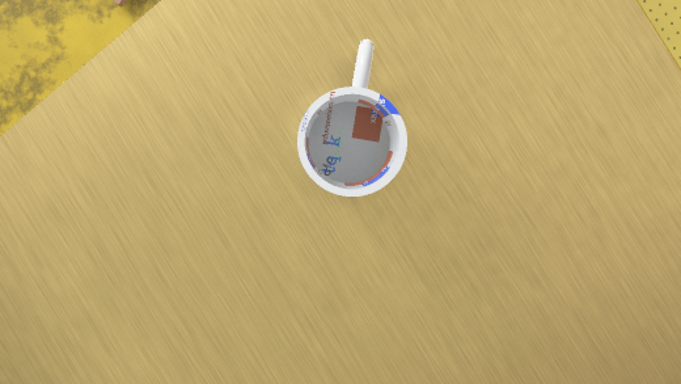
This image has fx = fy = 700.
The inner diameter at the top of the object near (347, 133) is 6.4 cm.
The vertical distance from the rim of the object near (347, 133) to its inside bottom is 6.1 cm.
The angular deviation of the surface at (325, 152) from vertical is 90 deg.
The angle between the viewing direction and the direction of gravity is 4 deg.
